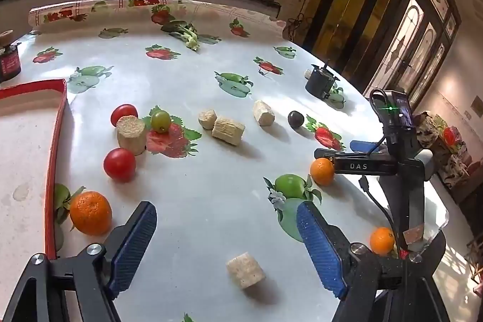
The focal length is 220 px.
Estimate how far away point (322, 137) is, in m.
0.351
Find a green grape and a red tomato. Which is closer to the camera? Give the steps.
Green grape: at (160, 121), depth ≈ 24.9 cm
Red tomato: at (119, 164), depth ≈ 18.3 cm
Depths: 18.3 < 24.9
Answer: red tomato
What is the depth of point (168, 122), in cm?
25.7
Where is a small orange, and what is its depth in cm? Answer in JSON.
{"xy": [91, 213], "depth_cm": 13.9}
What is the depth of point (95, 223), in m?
0.140
